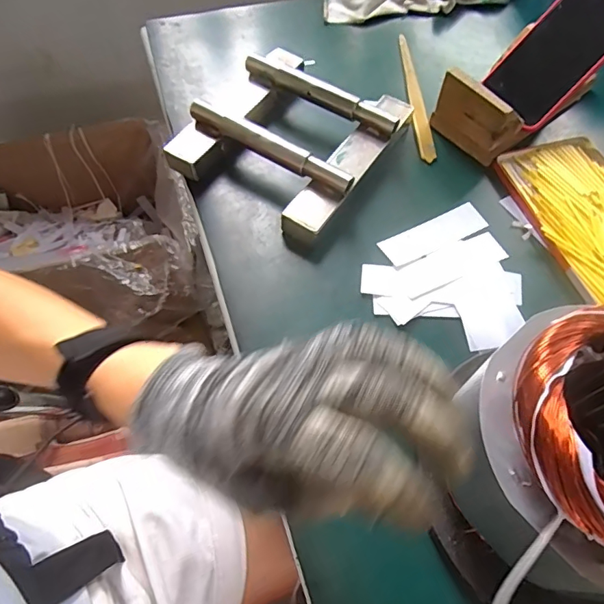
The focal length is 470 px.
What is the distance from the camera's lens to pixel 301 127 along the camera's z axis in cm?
52.2

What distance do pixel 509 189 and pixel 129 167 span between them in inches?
30.91

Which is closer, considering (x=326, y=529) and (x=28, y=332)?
(x=28, y=332)

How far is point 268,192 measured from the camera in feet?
1.568

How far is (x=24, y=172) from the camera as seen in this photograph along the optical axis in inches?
36.42

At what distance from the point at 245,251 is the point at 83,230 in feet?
2.257

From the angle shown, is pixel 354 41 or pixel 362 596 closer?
pixel 362 596

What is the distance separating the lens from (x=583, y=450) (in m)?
0.207

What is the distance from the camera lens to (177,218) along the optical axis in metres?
0.850

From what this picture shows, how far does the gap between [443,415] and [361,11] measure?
1.966ft

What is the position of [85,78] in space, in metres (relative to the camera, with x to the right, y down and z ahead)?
(-0.467, -0.484, 1.032)

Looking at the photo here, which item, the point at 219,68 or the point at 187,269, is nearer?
the point at 219,68

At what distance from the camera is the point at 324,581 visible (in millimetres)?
313

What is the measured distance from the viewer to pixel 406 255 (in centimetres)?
43.2

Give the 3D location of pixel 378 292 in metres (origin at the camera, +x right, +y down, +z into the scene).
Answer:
(0.067, -0.008, 0.412)

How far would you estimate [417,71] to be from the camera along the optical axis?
0.588 metres

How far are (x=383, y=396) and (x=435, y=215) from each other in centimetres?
32.3

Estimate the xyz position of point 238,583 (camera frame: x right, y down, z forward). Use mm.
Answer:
(-61, 271, 457)

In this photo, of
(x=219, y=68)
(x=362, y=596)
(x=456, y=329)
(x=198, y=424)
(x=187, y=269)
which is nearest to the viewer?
(x=198, y=424)

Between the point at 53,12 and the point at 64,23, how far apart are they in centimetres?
3.3

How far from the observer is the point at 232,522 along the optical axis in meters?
0.467

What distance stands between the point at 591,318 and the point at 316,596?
9.52 inches

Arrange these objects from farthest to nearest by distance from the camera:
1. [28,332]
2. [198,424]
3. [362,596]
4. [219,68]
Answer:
[219,68] > [362,596] > [28,332] > [198,424]
